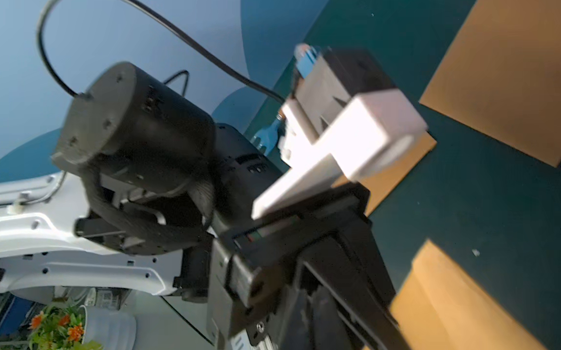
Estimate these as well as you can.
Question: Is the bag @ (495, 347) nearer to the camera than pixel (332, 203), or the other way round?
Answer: the bag @ (495, 347)

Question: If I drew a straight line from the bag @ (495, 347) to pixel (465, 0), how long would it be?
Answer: 17.7 inches

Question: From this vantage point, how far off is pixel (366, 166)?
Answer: 4.9 inches

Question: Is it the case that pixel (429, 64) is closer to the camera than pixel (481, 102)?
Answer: no

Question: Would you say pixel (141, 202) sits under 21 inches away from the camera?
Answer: yes

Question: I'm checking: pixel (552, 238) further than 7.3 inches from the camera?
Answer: yes

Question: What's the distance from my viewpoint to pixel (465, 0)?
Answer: 16.1 inches

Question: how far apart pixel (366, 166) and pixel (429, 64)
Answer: 15.1 inches

